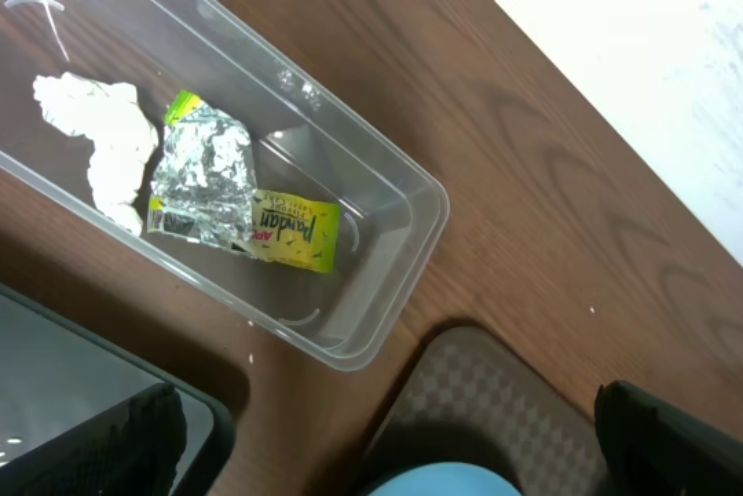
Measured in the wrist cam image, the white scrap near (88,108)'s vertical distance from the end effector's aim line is 3 cm up.
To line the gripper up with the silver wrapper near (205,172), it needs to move 12 cm left.
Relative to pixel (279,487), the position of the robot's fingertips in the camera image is higher.
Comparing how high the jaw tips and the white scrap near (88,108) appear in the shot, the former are lower.
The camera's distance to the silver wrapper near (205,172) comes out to 29 cm.
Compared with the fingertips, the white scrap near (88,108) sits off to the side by 18 cm left.
